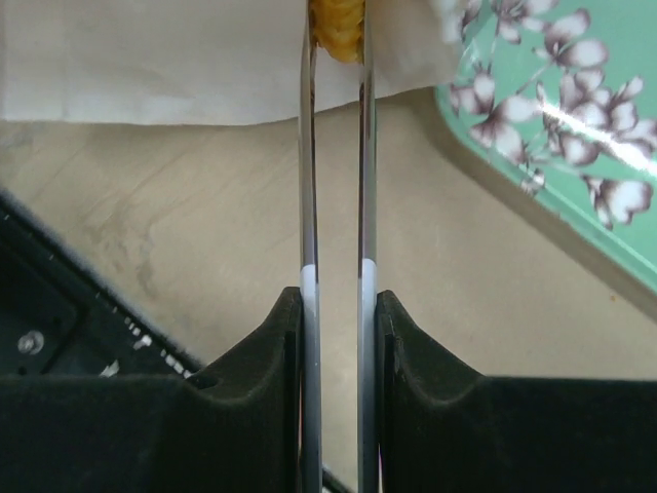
How far is the spot at pixel [446, 220] from me, looking through this camera, in cm? Answer: Approximately 24.3 centimetres.
does the spot at pixel [423, 301] sit closer to the lens than the spot at pixel [222, 384] does Answer: Nope
How far does the spot at pixel [423, 301] sit from the spot at pixel [446, 220], in cm? Answer: approx 4.7 centimetres
What's the distance to the spot at pixel [169, 400] from the camera position, in cm? Answer: The depth is 3.9 centimetres.
Please report the distance between the lens and the spot at pixel [239, 135]. Answer in cm. Answer: 26.4 centimetres.
